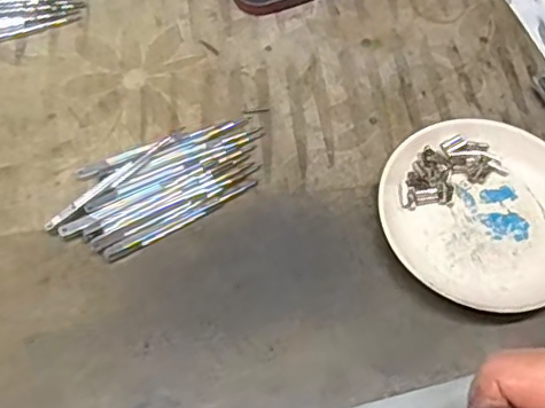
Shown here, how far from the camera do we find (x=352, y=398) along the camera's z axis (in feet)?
1.117

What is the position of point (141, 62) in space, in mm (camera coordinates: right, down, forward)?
(-85, -93, 440)

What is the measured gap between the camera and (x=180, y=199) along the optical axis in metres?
0.386

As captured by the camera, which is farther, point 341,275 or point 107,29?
point 107,29

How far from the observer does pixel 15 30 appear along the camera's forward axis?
1.453ft

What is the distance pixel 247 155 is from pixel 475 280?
0.492 feet

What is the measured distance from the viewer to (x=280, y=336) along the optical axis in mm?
357

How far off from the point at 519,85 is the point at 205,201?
223 mm

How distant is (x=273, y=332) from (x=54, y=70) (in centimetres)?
21.9

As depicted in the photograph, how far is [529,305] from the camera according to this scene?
35.0 centimetres

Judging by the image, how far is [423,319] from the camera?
36.3 centimetres

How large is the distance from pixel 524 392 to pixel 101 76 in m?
0.311

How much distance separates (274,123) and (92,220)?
124 millimetres

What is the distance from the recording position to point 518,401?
25.0 centimetres

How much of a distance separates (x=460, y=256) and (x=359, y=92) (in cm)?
12.7

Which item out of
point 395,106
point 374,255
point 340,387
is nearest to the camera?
point 340,387

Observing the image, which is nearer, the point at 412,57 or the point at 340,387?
the point at 340,387

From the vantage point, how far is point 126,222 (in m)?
0.378

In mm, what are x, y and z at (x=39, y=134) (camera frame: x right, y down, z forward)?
(-139, -42, 411)

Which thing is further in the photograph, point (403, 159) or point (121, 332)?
point (403, 159)

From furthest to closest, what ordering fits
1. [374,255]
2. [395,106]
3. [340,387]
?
[395,106], [374,255], [340,387]

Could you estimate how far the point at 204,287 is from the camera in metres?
0.369

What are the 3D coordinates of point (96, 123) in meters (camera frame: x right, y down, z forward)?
(-0.107, -0.050, 0.417)
